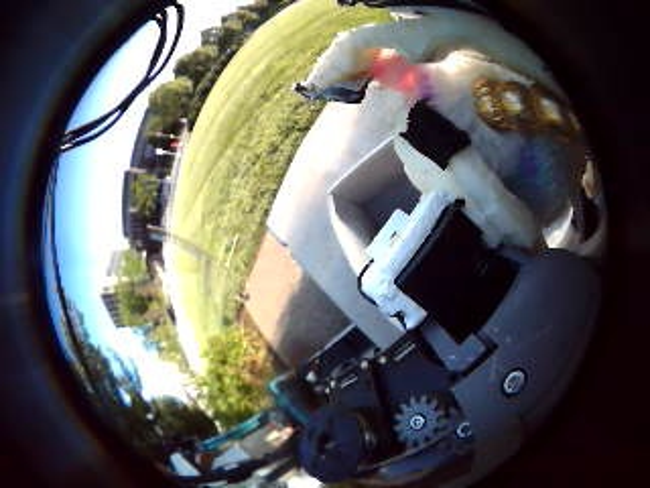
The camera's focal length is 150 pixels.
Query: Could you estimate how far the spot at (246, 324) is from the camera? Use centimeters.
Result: 184.3 cm
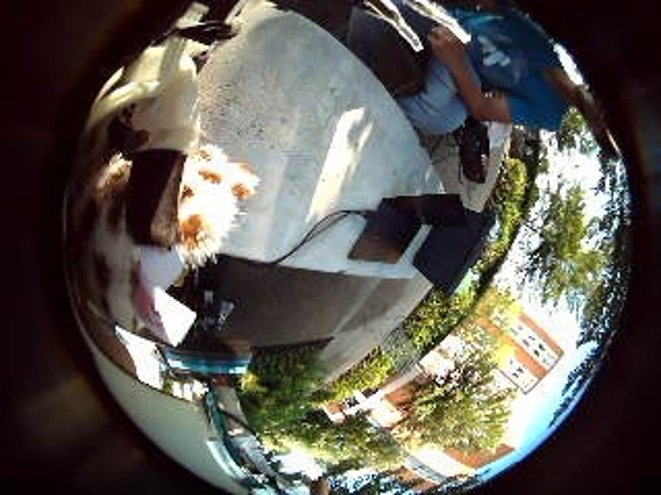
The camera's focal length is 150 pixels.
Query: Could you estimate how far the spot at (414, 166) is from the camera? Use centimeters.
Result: 53.3 cm
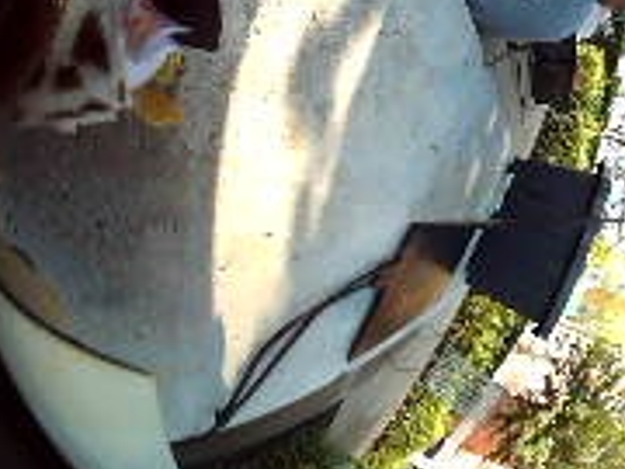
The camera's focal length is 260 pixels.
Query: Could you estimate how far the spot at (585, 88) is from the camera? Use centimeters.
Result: 222.9 cm
